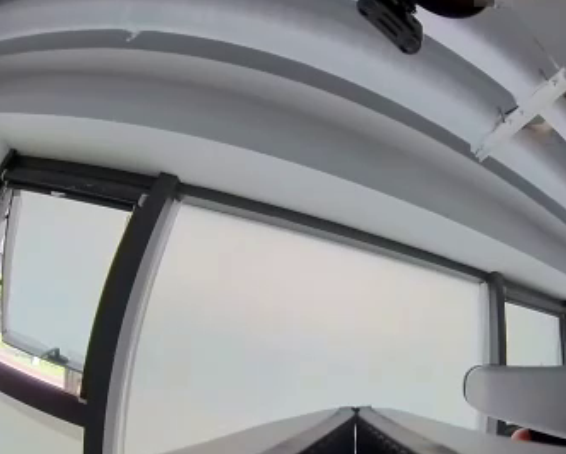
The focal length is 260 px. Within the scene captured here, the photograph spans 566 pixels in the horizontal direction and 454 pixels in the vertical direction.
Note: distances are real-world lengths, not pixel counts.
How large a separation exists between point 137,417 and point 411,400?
1.064 metres

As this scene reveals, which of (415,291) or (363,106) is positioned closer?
(363,106)

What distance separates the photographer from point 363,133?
0.909 meters

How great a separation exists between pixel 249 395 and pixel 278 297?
1.207 feet

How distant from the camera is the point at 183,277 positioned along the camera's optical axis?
0.945m

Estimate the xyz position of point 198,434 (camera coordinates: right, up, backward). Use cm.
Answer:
(-33.0, -67.0, -71.2)

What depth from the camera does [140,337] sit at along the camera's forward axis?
0.834m

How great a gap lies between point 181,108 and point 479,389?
0.980 meters

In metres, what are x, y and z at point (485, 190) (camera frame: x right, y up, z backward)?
(0.864, 0.205, -0.923)

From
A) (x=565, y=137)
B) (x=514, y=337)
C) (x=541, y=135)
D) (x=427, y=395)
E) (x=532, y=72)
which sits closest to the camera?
(x=532, y=72)

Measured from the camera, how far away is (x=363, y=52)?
2.113ft

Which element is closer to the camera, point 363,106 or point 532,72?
point 532,72

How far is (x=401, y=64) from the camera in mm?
646

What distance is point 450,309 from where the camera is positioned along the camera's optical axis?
1.028 meters

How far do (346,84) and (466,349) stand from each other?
4.164ft

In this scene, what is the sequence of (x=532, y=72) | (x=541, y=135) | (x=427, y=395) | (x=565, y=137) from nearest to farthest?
1. (x=532, y=72)
2. (x=565, y=137)
3. (x=541, y=135)
4. (x=427, y=395)

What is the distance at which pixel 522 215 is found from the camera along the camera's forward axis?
3.063ft

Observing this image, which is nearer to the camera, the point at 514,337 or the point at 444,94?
the point at 444,94

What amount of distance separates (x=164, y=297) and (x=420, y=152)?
1.087m

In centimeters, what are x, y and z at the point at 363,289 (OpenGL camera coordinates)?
(33.3, -25.7, -101.6)

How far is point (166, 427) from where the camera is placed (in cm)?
71.2

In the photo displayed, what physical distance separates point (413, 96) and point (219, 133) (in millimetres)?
590

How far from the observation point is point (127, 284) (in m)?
0.827
